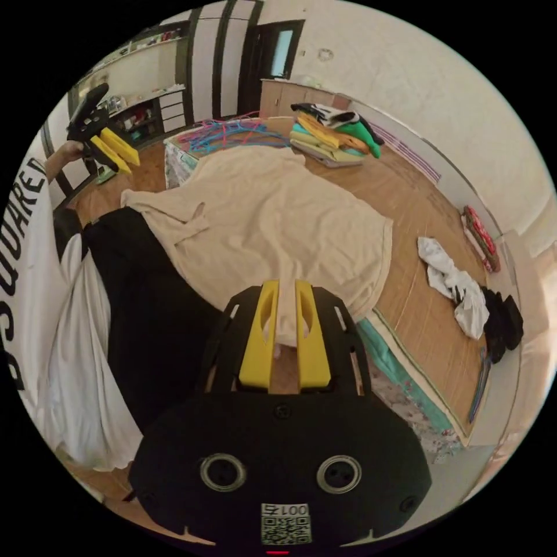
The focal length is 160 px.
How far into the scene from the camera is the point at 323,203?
39.1 centimetres

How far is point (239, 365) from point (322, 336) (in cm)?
4.1

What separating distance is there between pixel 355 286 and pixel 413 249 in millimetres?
338

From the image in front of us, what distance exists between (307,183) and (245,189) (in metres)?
0.183

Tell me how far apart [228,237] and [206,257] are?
2.35 inches

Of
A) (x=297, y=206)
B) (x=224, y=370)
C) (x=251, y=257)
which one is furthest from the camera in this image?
(x=297, y=206)

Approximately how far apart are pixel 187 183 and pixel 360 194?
1.823 ft

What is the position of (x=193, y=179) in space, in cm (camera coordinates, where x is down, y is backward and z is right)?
(-29.5, -37.4, -24.7)

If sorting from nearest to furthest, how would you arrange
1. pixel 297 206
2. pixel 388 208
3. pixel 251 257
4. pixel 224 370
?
pixel 224 370 < pixel 251 257 < pixel 297 206 < pixel 388 208

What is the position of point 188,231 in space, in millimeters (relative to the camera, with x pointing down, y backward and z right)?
(-100, -279, -178)

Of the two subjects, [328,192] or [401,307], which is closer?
[401,307]

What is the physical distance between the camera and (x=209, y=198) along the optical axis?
0.328 meters

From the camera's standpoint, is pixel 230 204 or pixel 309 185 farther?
pixel 309 185

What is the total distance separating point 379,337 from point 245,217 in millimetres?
379

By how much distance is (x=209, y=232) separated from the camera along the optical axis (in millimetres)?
293

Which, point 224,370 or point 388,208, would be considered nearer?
point 224,370

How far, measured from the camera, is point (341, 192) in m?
0.437

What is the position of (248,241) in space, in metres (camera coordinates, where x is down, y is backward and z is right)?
(-0.079, -0.303, -0.059)

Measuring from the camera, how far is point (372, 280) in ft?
1.035

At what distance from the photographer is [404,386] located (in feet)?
0.963

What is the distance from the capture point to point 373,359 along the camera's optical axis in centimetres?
30.8

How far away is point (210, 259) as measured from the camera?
27.1cm

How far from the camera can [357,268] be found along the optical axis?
32.7cm
